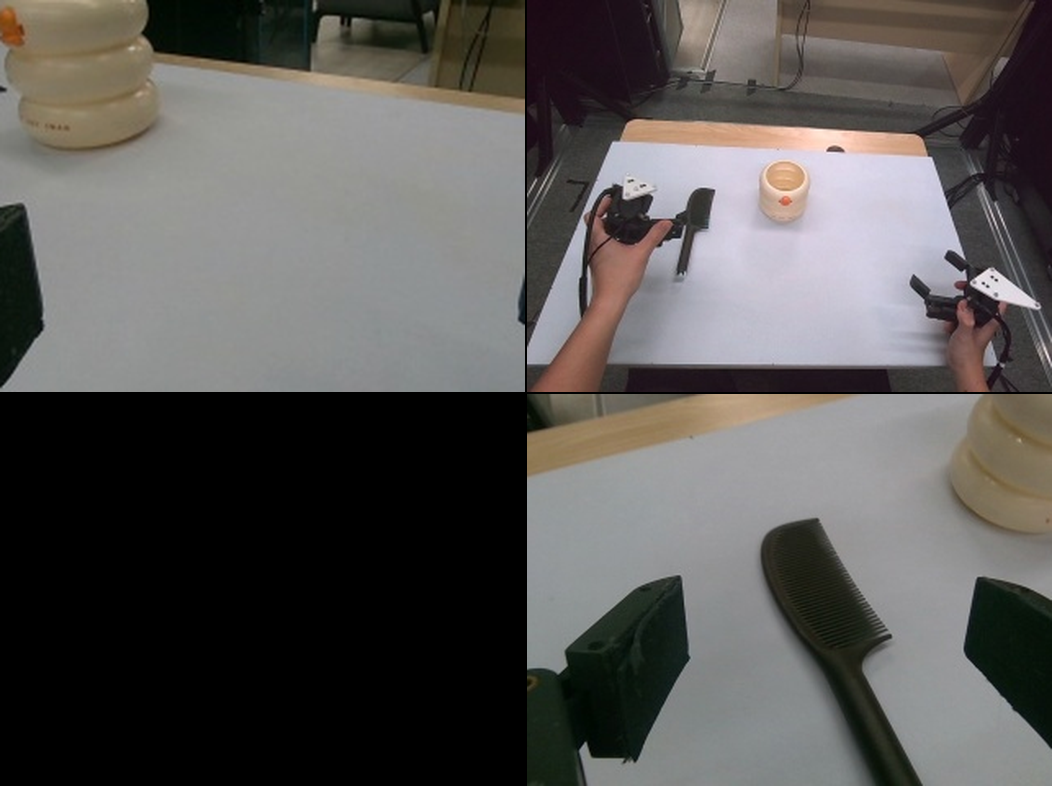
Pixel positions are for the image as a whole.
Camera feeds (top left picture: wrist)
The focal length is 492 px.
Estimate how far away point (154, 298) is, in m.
0.21
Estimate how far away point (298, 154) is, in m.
0.33
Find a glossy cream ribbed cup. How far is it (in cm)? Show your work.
Pixel: (75, 66)
Edges: (4, 73), (152, 55)
Size in pixels = sqrt((152 - 4)^2 + (73 - 55)^2) = 149 px
Physical size: about 9.9 cm
Distance = focal length * physical size / size in pixels = 492 * 9.9 / 149 = 32.7 cm
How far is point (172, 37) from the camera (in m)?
1.47
